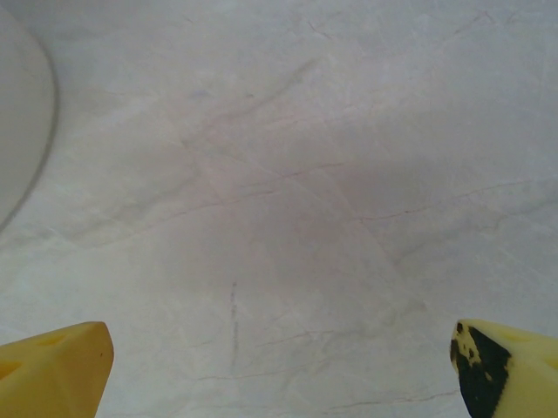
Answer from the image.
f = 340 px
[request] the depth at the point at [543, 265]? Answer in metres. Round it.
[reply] 0.16 m
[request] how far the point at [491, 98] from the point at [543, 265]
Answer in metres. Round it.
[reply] 0.09 m
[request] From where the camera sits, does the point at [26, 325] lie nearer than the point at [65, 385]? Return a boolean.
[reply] false
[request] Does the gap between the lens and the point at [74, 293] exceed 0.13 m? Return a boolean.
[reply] true
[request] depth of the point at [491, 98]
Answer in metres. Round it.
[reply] 0.18 m
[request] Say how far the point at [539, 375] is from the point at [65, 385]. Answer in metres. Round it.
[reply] 0.10 m
